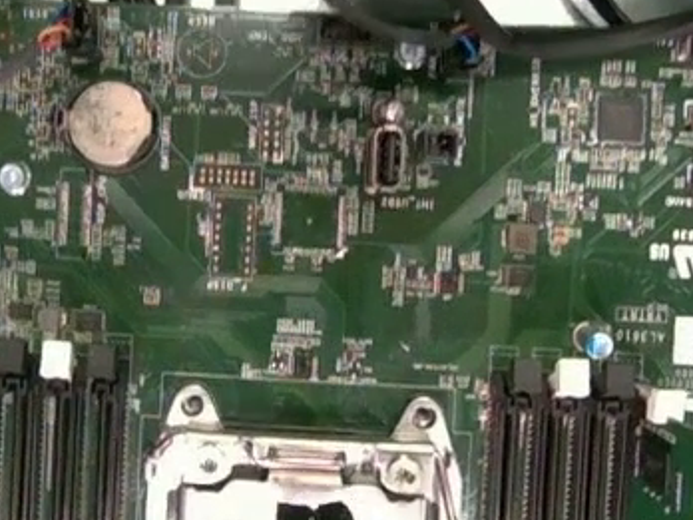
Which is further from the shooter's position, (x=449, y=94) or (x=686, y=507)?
(x=449, y=94)

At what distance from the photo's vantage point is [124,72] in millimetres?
185

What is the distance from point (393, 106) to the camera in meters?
0.179

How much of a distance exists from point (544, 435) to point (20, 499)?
126 millimetres

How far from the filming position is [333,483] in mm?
189

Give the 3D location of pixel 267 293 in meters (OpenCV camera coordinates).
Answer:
(-0.019, 0.008, 0.191)

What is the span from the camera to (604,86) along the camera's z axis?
0.195 m

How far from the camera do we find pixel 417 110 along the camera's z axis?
192mm

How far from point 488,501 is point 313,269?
2.73 inches

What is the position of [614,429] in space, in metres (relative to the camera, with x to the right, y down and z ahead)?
(0.063, 0.040, 0.195)

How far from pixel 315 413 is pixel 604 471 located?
0.228 ft

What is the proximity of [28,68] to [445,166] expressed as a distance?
10.4cm

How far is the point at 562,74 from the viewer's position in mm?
194

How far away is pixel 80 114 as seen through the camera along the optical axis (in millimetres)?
179

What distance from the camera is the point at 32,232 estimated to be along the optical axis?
18.5 cm

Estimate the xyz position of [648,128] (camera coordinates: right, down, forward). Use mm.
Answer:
(73, -32, 197)

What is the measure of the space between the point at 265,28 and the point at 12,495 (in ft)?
0.419

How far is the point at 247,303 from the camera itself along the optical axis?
0.626 feet

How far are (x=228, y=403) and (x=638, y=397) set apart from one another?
0.096m

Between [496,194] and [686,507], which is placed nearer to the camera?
[686,507]
